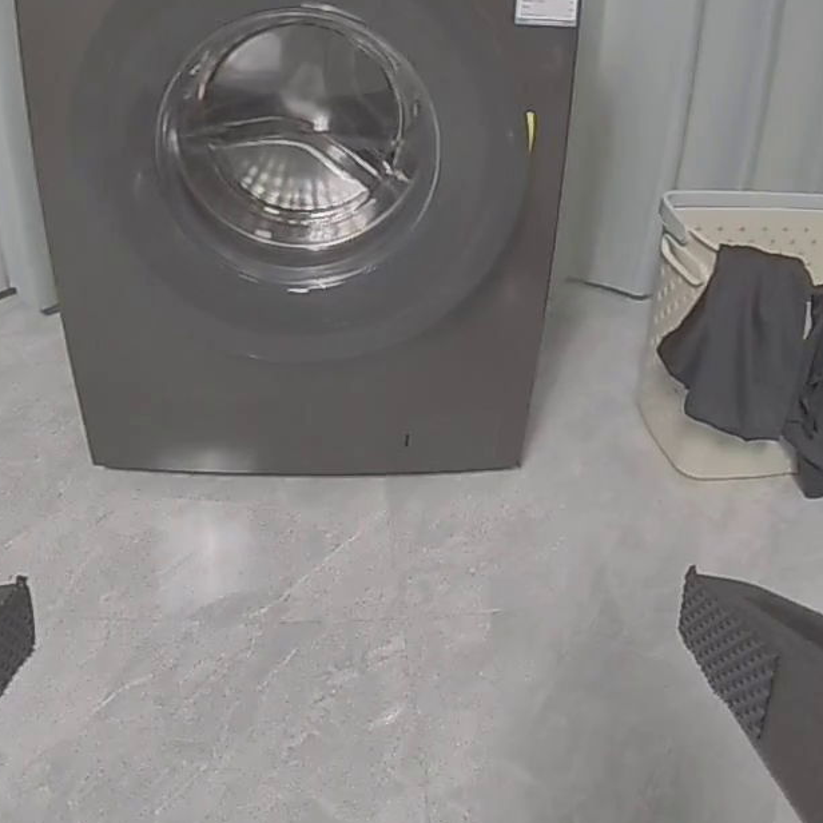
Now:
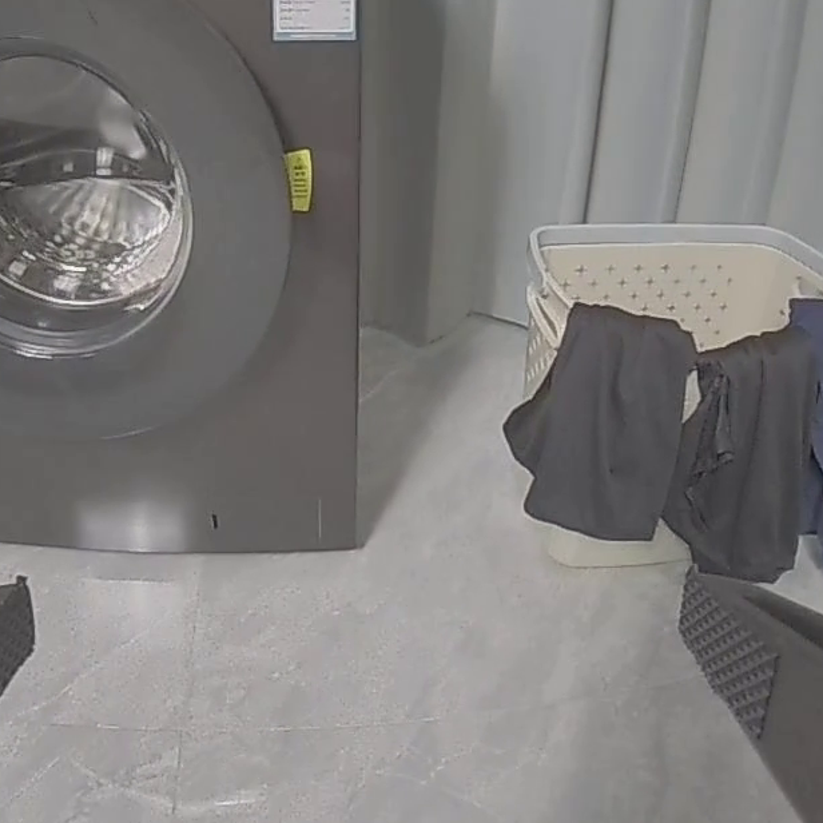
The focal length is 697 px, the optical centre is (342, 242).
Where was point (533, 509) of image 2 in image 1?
[693, 414]
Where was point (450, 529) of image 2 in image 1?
[592, 451]
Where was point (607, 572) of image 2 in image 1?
[727, 482]
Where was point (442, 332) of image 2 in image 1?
[554, 292]
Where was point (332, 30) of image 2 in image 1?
[558, 17]
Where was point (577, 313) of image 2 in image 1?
[724, 251]
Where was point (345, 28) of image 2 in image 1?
[568, 17]
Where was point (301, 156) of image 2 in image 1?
[529, 119]
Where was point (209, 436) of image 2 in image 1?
[416, 360]
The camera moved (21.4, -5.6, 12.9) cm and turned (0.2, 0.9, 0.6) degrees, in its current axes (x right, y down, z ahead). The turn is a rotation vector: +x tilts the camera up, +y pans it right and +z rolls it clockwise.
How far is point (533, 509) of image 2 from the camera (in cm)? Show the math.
Same point in image 1: (693, 414)
Lens distortion: too large to triangulate
Depth by eye: about 62.3 cm
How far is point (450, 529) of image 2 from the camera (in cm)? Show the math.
Same point in image 1: (592, 451)
Lens distortion: too large to triangulate
Depth by eye: about 83.6 cm
